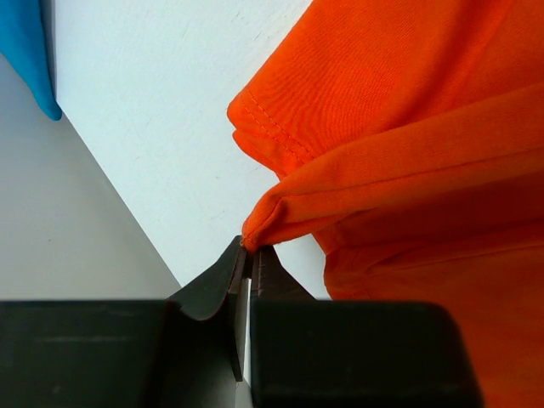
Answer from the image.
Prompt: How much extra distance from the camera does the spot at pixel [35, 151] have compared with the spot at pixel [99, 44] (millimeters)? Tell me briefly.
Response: About 127 mm further away.

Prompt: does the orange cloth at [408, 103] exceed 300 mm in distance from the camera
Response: no

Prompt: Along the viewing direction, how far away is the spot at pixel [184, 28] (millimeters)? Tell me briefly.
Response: 173 mm.

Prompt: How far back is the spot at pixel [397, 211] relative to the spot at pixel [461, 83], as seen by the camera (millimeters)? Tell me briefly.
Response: I'd say 27 mm.

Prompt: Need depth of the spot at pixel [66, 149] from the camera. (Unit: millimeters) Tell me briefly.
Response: About 379 mm from the camera.

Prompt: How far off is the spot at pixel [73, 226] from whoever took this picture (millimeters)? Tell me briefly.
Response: Roughly 360 mm.

